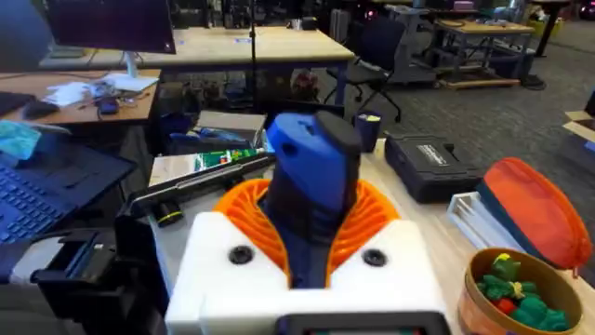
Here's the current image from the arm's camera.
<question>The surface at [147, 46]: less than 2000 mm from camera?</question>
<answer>Yes.</answer>
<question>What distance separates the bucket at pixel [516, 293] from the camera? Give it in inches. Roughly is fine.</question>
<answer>Along the camera's viewing axis, the bucket at pixel [516, 293] is 19 in out.</answer>
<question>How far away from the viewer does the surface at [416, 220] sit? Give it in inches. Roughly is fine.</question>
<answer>Measured from the camera, the surface at [416, 220] is 29 in away.</answer>
